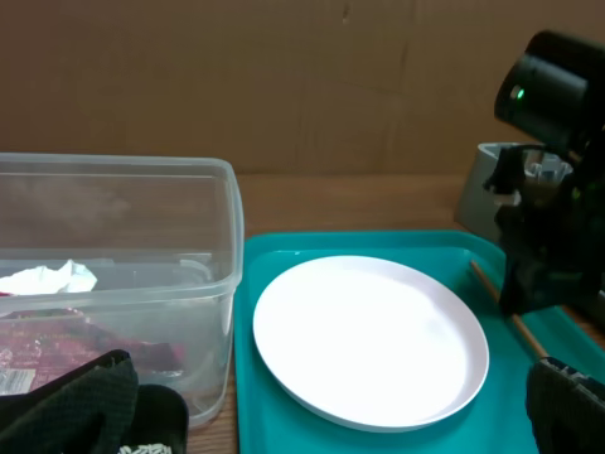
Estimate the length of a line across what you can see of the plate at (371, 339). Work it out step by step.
True span ≈ 18.1 cm
Edges: (255, 306), (483, 381)
Apparent span = √((483 - 255)² + (381 - 306)²) = 240 px
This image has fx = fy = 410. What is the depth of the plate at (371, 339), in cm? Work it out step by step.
Depth = focal length × true span / apparent span = 410 × 18.1 / 240 = 30.9 cm
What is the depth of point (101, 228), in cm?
36.7
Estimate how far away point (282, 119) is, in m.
0.582
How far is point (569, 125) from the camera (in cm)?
26.1
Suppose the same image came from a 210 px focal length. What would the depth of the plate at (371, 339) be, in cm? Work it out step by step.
Depth = focal length × true span / apparent span = 210 × 18.1 / 240 = 15.8 cm
